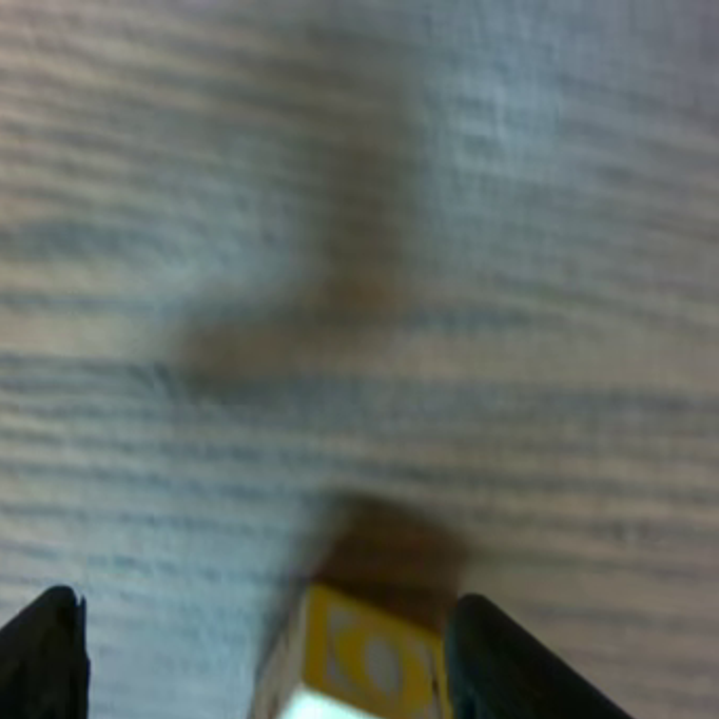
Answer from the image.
[request] From the wrist cam's point of view, where is the yellow-faced cube at <353, 686> relative to the gripper's aim, horizontally and vertically?
[reply] 1.2 centimetres to the right and 2.5 centimetres down
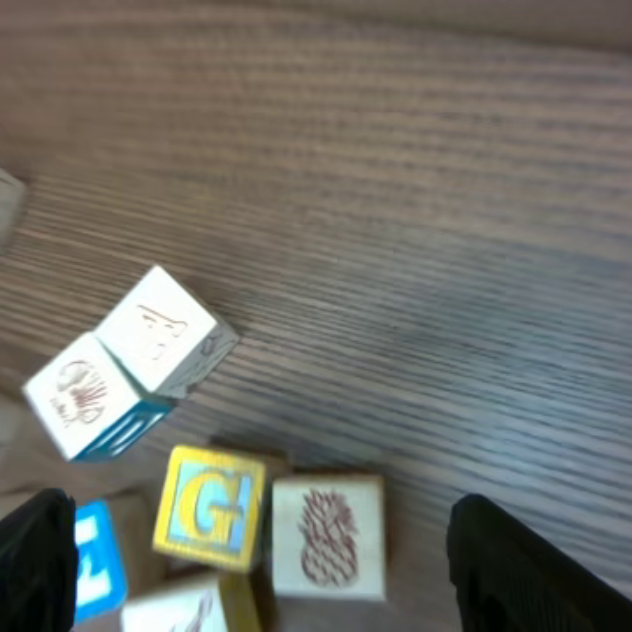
[request] From the wrist cam's point of view, where is the yellow-faced cube at <208, 524> relative to the gripper's aim, horizontally and vertically?
[reply] 2.0 centimetres to the left and 5.1 centimetres down
